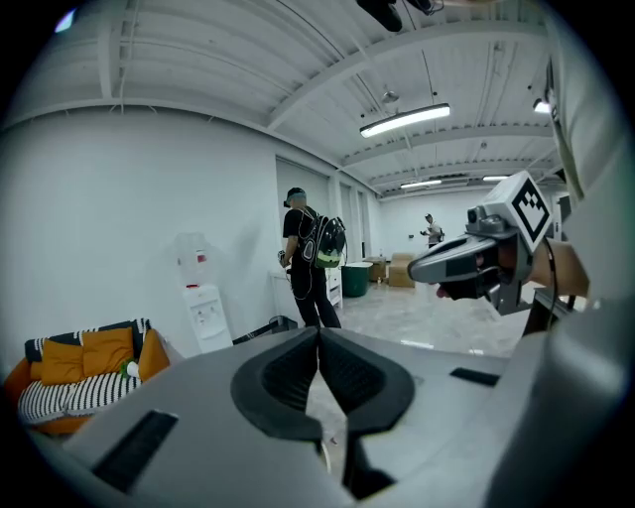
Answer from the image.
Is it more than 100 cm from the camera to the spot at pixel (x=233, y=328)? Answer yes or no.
Yes
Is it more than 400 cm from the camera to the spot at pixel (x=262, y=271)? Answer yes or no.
No
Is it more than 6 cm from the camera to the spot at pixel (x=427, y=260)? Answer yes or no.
Yes
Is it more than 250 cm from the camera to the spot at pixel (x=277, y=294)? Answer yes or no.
No
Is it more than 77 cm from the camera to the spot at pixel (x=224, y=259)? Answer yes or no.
Yes
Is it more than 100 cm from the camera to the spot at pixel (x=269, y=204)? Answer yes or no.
Yes
